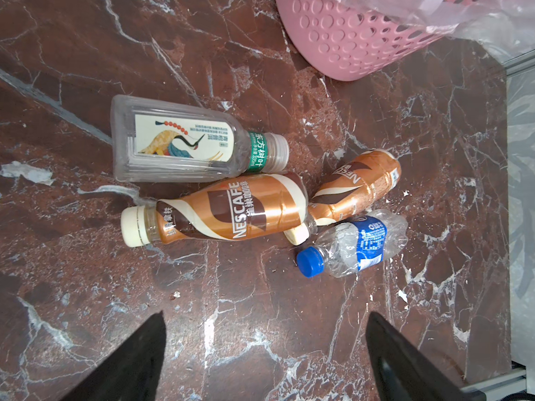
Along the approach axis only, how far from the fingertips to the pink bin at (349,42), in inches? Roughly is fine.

10

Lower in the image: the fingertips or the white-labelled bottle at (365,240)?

The fingertips.

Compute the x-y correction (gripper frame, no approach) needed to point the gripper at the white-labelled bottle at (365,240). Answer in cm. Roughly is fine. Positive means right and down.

(12, 9)

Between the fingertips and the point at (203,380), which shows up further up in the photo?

The fingertips.

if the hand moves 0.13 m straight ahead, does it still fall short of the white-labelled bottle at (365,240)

Yes.

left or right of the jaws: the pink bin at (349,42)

right

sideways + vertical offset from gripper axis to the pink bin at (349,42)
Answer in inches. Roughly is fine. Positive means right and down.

(4, -4)

